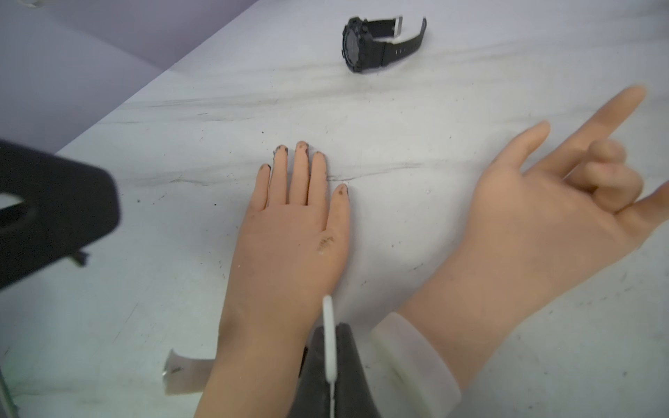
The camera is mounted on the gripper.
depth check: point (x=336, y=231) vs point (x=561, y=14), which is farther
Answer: point (x=561, y=14)
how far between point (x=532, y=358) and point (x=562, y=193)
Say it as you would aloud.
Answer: ten centimetres
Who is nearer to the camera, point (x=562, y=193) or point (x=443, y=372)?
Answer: point (x=443, y=372)
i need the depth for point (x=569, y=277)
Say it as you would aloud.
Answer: thirteen centimetres
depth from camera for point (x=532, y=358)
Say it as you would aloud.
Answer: fourteen centimetres
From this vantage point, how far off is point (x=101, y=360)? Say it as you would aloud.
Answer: eighteen centimetres
